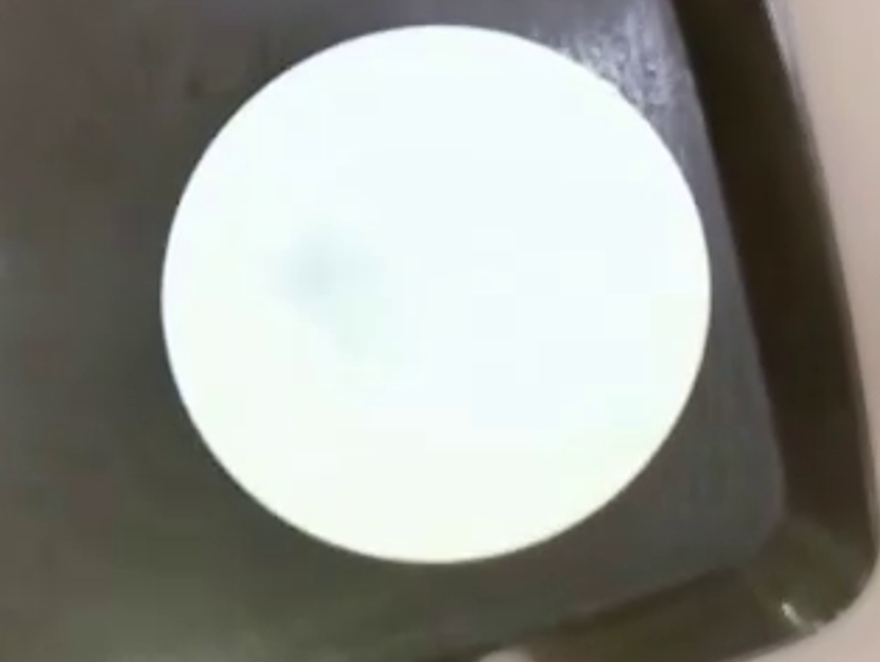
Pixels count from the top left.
**Would the white bowl make it through a 2 inches-wide passage?**
no

